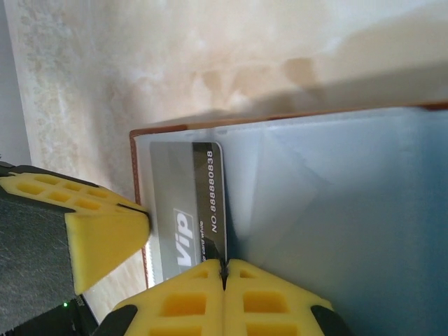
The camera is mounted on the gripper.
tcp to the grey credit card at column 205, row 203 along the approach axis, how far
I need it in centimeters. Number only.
1.3
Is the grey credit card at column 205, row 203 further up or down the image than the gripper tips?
up
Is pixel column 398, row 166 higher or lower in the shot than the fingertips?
higher
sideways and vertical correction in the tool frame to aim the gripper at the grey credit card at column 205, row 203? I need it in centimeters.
left: 0.7, up: 2.1
